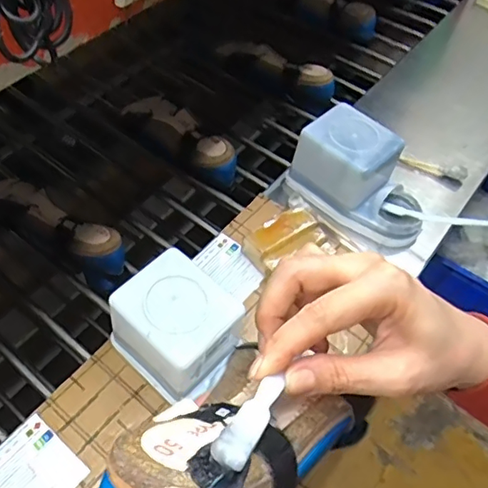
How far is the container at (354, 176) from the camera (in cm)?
70.8
